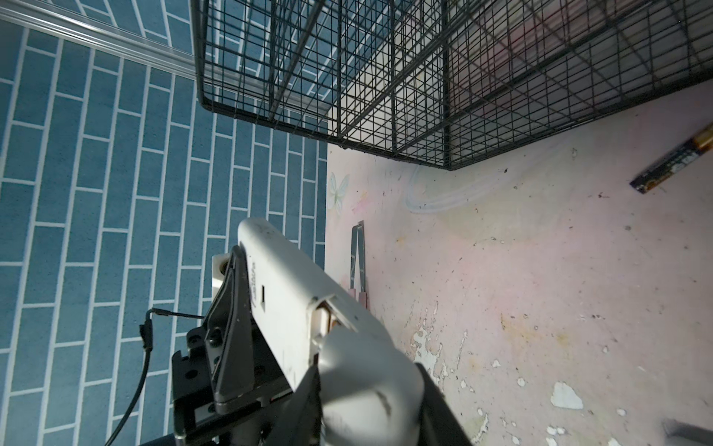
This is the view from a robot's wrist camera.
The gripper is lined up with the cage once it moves 9.6cm to the right and 10.5cm up.
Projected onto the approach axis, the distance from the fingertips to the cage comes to 31.9cm.
